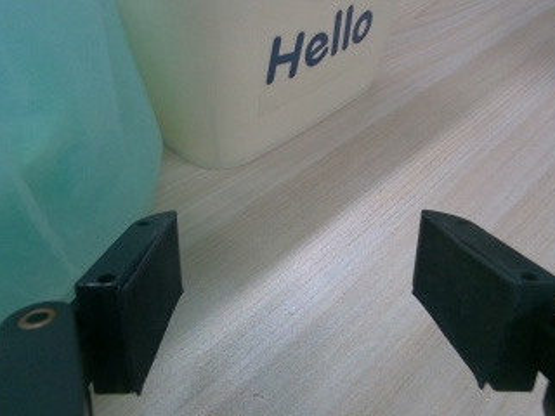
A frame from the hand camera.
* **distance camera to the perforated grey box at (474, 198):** not in this picture
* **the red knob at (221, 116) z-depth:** not in frame
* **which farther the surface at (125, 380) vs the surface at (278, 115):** the surface at (278, 115)
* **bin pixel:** (248, 78)
